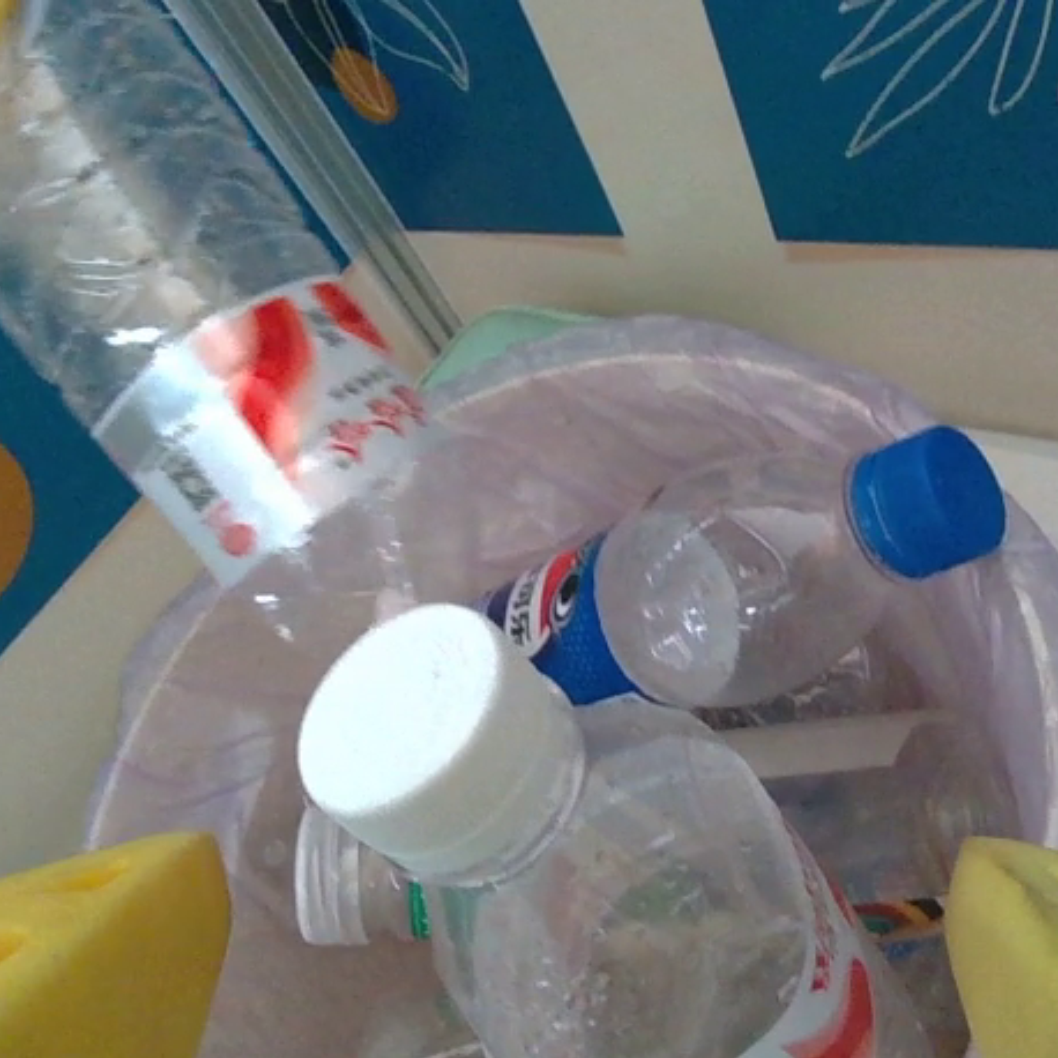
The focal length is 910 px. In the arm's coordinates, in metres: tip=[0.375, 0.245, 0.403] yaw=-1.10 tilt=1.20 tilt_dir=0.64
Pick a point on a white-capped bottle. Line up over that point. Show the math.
White-capped bottle: at (627, 902)
Where the gripper would land: (730, 1005)
Offset right in the image ≈ -0.008 m
Offset up in the image ≈ 0.010 m
Image right, in the arm's axes = (cos(yaw), sin(yaw)) = (cos(-1.10), sin(-1.10)) = (0.454, -0.891)
Image up, in the arm's axes = (-sin(yaw), cos(yaw)) = (0.891, 0.454)
Move = offset right × image right + offset up × image up = -0.008 × (0.454, -0.891) + 0.010 × (0.891, 0.454) = (0.005, 0.012) m
Goal = tip + move = (0.375, 0.245) + (0.005, 0.012) = (0.380, 0.257) m
Length of the move = √(0.005² + 0.012²) = 0.013 m
Lined up already (within 0.02 m)? 0.013 < 0.02, so yes
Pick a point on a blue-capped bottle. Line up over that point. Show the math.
Blue-capped bottle: at (765, 580)
Where the gripper would land: (730, 1005)
Offset right in the image ≈ 0.010 m
Offset up in the image ≈ 0.099 m
Image right, in the arm's axes = (cos(yaw), sin(yaw)) = (cos(-1.10), sin(-1.10)) = (0.454, -0.891)
Image up, in the arm's axes = (-sin(yaw), cos(yaw)) = (0.891, 0.454)
Move = offset right × image right + offset up × image up = 0.010 × (0.454, -0.891) + 0.099 × (0.891, 0.454) = (0.093, 0.036) m
Goal = tip + move = (0.375, 0.245) + (0.093, 0.036) = (0.468, 0.281) m
Length of the move = √(0.093² + 0.036²) = 0.100 m
Lined up already (within 0.02 m)? 0.100 ≥ 0.02, so no
